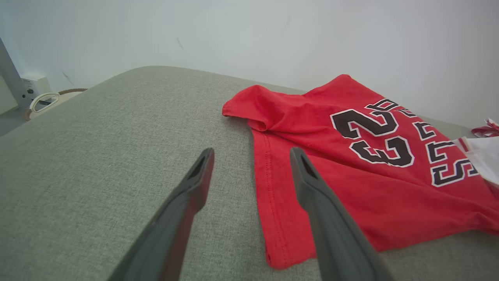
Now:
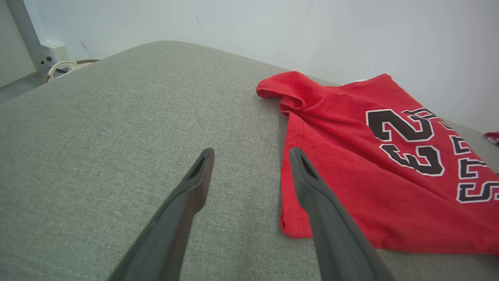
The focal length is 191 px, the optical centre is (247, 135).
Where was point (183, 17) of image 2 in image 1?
[164, 40]
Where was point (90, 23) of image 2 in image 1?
[70, 53]
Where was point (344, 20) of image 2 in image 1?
[322, 31]
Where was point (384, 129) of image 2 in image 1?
moved
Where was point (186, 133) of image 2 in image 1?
[168, 169]
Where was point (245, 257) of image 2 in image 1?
out of view
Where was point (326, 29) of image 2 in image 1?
[305, 42]
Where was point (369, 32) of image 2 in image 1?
[347, 41]
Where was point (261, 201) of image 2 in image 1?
[252, 237]
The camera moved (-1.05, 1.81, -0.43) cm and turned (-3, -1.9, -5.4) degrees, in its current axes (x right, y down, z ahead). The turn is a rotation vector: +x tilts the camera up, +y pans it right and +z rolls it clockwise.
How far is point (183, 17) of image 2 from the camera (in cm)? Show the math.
Same point in image 1: (164, 40)
Lens distortion: small
Corrected for the turn = (164, 40) rotated by (3, 1.9, 5.4) degrees = (179, 21)
Parallax in x = 179 - 183 = -4 px, too small to triangulate
Depth by eye ≈ 55.2 cm
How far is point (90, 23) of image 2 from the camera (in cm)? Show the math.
Same point in image 1: (70, 53)
Lens distortion: too large to triangulate
Depth by eye ≈ 60.2 cm
